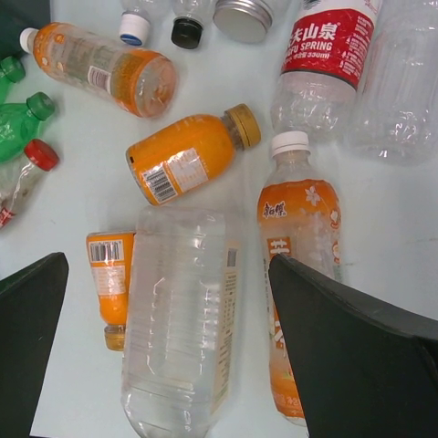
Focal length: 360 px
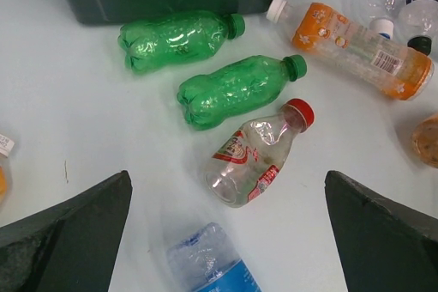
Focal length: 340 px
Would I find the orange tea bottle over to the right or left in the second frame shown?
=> right
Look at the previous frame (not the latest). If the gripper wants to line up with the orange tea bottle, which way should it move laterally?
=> left
